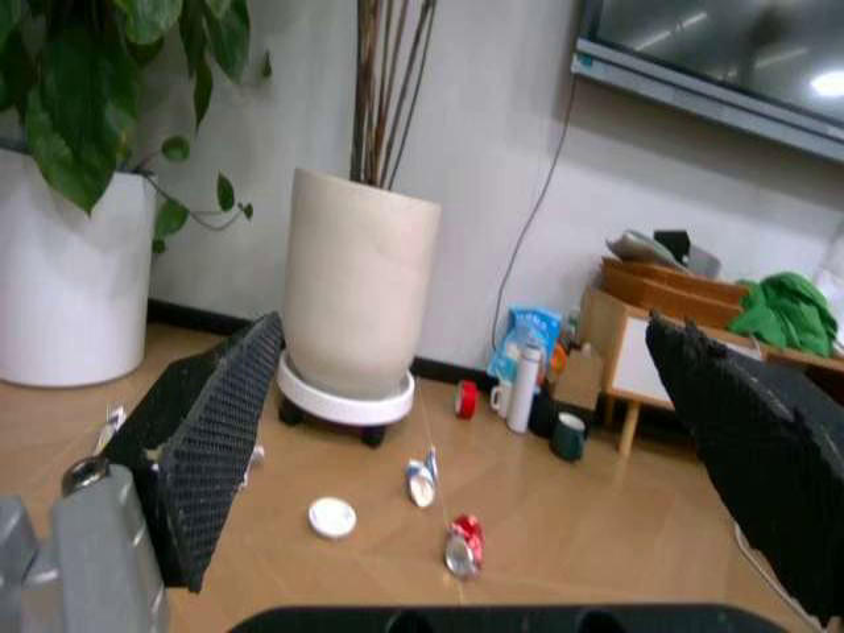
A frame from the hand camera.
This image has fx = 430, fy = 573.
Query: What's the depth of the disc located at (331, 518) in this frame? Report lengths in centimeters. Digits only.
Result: 84.3
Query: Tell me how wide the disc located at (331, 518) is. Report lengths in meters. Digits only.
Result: 0.096
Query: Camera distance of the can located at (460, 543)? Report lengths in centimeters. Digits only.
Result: 81.5
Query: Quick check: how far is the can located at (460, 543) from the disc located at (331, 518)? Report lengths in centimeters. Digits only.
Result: 25.7
